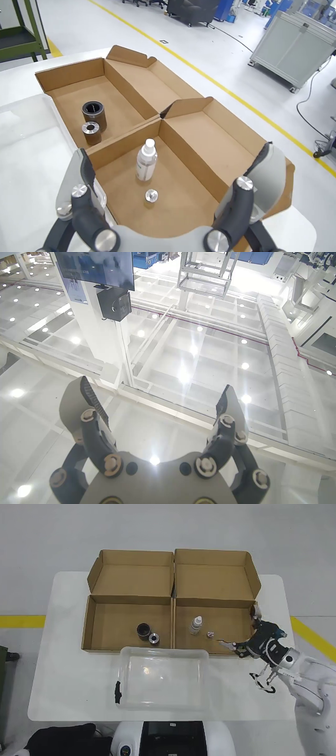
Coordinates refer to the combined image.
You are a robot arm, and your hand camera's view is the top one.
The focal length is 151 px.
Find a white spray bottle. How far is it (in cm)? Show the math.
Position in the image: (146, 161)
Edge pixels: (136, 157), (156, 162)
Size in the image = sqrt((156 - 136)^2 + (162 - 157)^2) = 21 px
True size: about 3.9 cm
Distance from the camera = focal length * true size / size in the image = 151 * 3.9 / 21 = 28.0 cm
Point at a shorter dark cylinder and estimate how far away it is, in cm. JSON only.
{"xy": [92, 133], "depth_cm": 34.8}
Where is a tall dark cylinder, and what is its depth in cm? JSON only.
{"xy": [93, 112], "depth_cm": 35.6}
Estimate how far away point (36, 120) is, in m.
0.351
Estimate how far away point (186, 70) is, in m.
1.797
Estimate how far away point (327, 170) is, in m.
1.307
